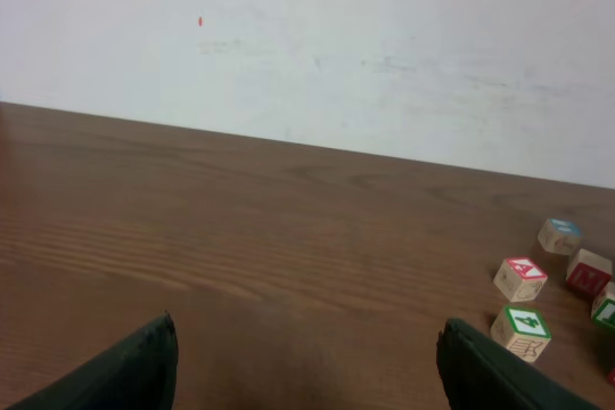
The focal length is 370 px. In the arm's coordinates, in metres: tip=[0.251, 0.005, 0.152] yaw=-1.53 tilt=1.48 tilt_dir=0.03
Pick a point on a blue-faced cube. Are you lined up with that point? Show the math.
Blue-faced cube: pixel (560, 235)
Spot straight below the gripper: below the image
Error right in the image ≈ 0.309 m
Error up in the image ≈ 0.277 m
Image right, in the arm's axes = (cos(yaw), sin(yaw)) = (cos(-1.53), sin(-1.53)) = (0.041, -0.999)
Image up, in the arm's axes = (-sin(yaw), cos(yaw)) = (0.999, 0.041)
Move = error right × image right + error up × image up = 0.309 × (0.041, -0.999) + 0.277 × (0.999, 0.041) = (0.289, -0.297) m
Target = tip + move = (0.251, 0.005) + (0.289, -0.297) = (0.540, -0.292) m
Length of the move = √(0.289² + (-0.297)²) = 0.414 m
Lined up (within 0.02 m)? 0.414 ≥ 0.02, so no
